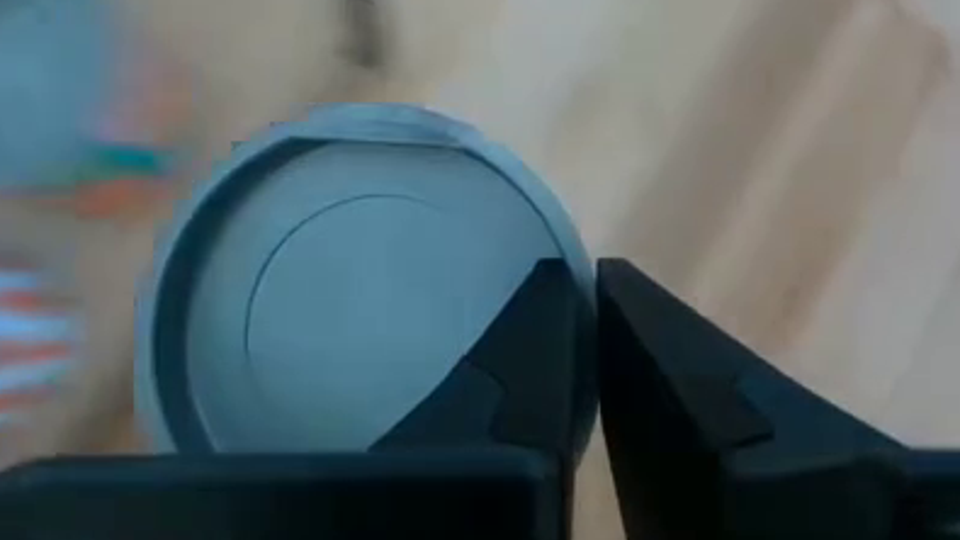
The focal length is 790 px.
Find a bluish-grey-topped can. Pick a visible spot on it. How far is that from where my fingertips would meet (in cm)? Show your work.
Where the fingertips would meet: pixel (583, 297), depth ≈ 11.0 cm
Bluish-grey-topped can: pixel (353, 246), depth ≈ 11.7 cm
Forward = object depth − fingertip depth = 11.7 − 11.0 = 0.7 cm
Right of the fingertips ≈ -3.3 cm
Down from the fingertips ≈ -0.6 cm
Distance = √(forward² + right² + down²) = √(0.7² + (-3.3)² + (-0.6)²) = 3.4 cm
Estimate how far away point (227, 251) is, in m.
0.118
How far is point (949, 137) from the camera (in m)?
0.330
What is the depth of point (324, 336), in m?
0.116
